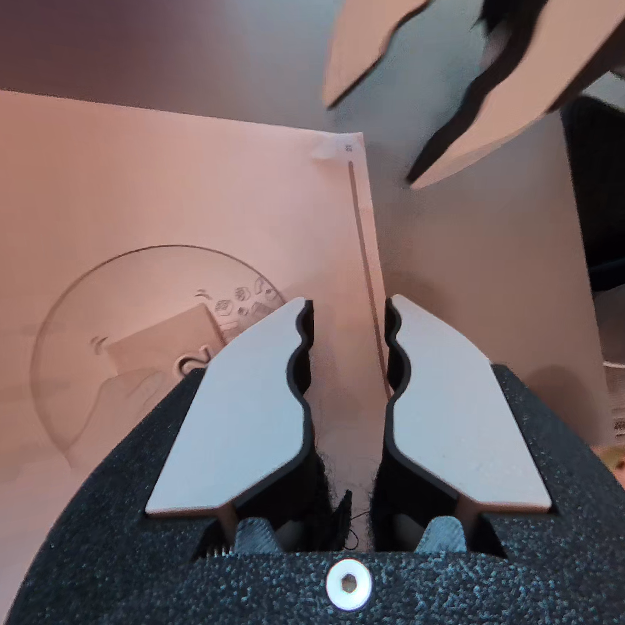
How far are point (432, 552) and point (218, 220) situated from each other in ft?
0.450

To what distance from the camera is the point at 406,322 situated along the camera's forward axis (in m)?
0.108

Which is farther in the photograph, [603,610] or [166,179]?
[166,179]

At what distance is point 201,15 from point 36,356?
151 mm

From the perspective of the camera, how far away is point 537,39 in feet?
0.403

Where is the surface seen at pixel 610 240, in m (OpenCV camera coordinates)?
(0.262, -0.062, 0.301)

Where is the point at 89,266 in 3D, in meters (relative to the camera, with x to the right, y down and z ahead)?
(-0.075, -0.015, 0.137)

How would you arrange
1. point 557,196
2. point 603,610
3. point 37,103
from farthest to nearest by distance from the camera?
point 557,196
point 37,103
point 603,610

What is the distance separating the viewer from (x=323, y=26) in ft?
0.622

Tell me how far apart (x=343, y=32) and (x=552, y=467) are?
13.9cm

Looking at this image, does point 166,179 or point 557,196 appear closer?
point 166,179

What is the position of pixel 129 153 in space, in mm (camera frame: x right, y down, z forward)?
(-66, -58, 148)

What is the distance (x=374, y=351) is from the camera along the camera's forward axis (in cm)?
17.0

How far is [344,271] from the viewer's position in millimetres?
172

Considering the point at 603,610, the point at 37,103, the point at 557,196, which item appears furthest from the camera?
the point at 557,196

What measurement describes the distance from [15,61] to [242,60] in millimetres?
80

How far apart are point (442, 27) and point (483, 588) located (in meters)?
0.278

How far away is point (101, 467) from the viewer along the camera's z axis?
2.90 inches

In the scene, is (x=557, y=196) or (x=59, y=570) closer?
(x=59, y=570)

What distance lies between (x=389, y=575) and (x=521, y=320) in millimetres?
198

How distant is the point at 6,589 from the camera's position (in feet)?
0.376

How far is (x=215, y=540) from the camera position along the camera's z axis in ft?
0.208

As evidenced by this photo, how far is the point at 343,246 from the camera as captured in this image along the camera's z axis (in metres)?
0.174
